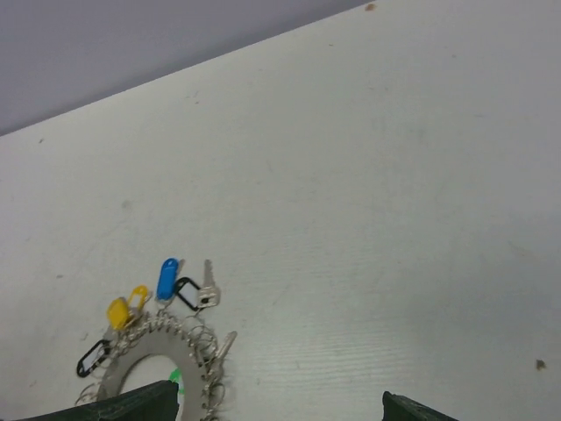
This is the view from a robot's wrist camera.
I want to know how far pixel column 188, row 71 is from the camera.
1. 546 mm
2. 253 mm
1. 546 mm
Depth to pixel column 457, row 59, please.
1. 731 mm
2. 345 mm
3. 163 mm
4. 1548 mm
2. 345 mm
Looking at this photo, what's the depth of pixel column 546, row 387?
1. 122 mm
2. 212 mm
2. 212 mm
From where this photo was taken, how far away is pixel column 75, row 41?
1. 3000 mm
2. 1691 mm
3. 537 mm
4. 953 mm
3. 537 mm
